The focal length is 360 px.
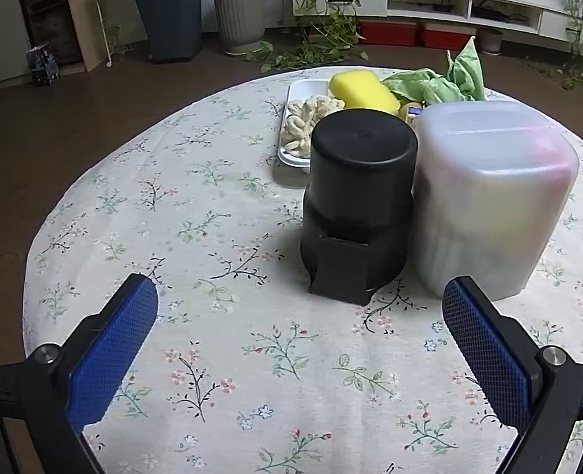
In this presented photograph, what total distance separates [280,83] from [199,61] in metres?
1.584

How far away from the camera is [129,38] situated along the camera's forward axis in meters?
1.968

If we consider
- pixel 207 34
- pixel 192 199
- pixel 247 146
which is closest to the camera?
pixel 192 199

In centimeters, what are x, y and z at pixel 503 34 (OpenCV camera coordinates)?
(136.0, -122.6, 169.0)

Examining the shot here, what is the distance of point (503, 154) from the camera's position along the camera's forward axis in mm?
179

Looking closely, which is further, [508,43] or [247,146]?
[508,43]

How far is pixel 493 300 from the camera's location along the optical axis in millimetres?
248

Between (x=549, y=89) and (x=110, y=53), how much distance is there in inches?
109.02

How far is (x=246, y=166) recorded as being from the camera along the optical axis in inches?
14.81

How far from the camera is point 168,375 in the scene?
22.9 cm

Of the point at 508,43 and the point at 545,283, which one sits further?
the point at 508,43

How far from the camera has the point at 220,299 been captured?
0.270 meters

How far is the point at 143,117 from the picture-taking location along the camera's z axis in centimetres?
143.3

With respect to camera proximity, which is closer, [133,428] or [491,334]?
[491,334]

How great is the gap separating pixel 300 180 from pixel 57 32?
2507 mm

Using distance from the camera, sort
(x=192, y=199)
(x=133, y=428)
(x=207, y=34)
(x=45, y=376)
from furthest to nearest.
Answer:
(x=207, y=34) > (x=192, y=199) > (x=133, y=428) > (x=45, y=376)

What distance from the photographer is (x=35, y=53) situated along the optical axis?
1737mm

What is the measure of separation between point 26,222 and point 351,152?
50.96 inches

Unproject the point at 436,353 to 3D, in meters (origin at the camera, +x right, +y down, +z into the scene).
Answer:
(0.101, 0.086, 0.228)

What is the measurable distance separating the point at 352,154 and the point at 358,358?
137 millimetres

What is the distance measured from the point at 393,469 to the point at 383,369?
2.82 inches

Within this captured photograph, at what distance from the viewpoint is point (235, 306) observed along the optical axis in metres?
0.267

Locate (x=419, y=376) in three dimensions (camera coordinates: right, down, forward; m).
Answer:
(0.084, 0.098, 0.218)
